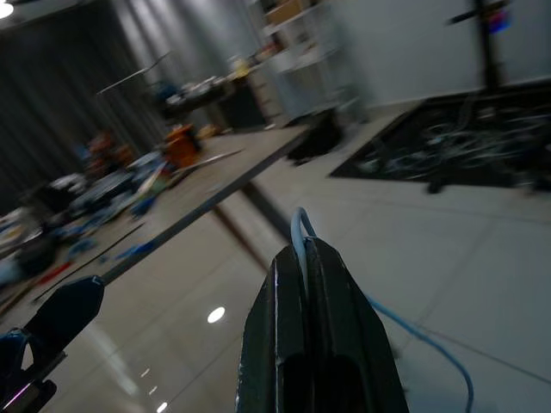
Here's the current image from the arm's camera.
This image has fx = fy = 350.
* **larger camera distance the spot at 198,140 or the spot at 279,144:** spot at 198,140
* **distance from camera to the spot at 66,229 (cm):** 96.3
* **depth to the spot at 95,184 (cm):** 106.6
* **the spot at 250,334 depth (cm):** 7.6
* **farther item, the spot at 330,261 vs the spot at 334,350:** spot at 330,261
